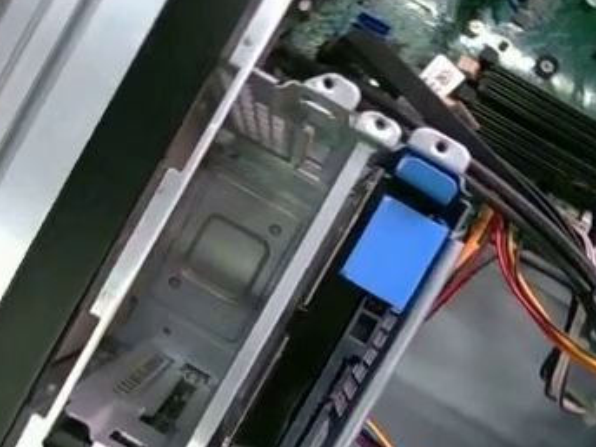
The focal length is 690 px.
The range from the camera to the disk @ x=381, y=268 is 193 mm.
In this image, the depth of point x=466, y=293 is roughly 354 mm.
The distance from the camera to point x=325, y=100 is 197 mm.
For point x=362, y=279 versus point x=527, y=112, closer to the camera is point x=362, y=279.
